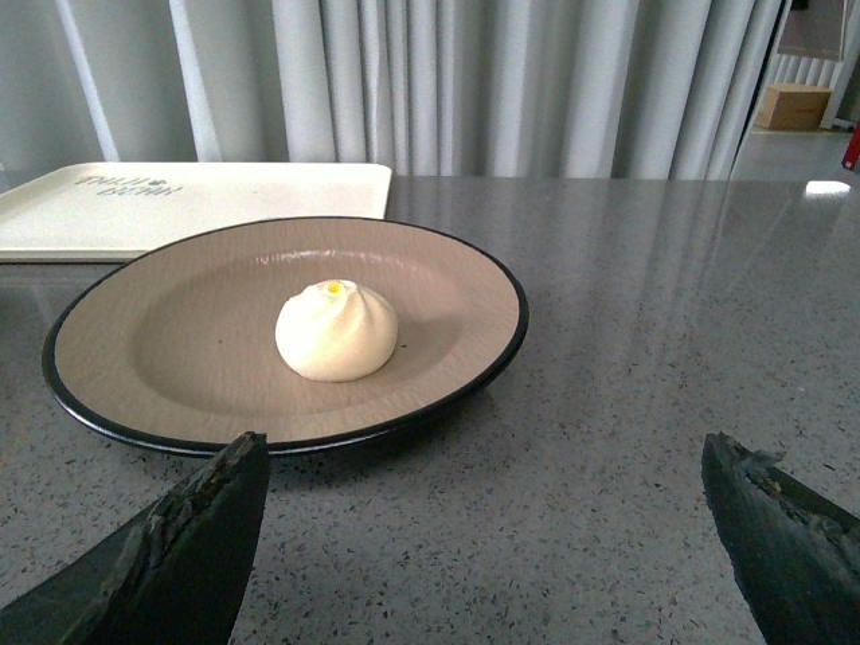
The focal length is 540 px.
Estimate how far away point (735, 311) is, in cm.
36.7
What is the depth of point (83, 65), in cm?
60.1
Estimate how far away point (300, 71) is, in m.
0.595
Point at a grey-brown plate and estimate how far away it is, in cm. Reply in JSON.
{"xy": [174, 337], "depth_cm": 27.1}
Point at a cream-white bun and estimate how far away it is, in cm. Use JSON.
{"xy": [335, 332], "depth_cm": 23.8}
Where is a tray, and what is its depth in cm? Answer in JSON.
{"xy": [187, 202], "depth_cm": 55.6}
